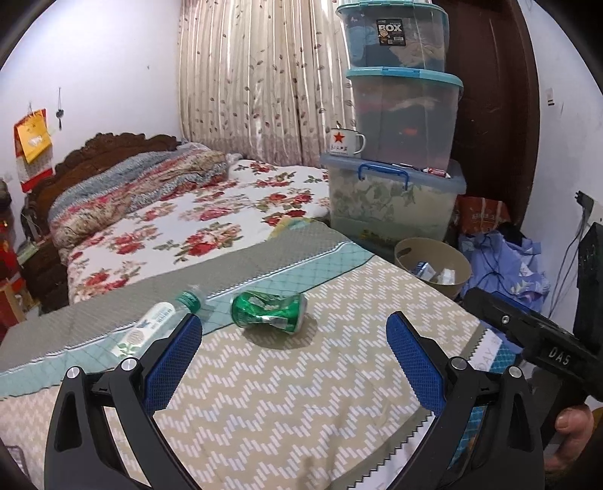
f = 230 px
> Judge whether the surface at column 97, row 238 lies more than 50 cm away from the camera.
Yes
> Need the farther of the surface at column 280, row 111 and the surface at column 408, row 311 from the camera. Answer in a sentence.
The more distant is the surface at column 280, row 111.
> Give me the range from the camera to the surface at column 214, row 424. Answer in cm. Answer in a sentence.
I'd estimate 20.4 cm.
> Order the surface at column 189, row 189 and the surface at column 209, row 130 by distance to the camera: which is closest? Answer in a sentence.
The surface at column 189, row 189 is in front.
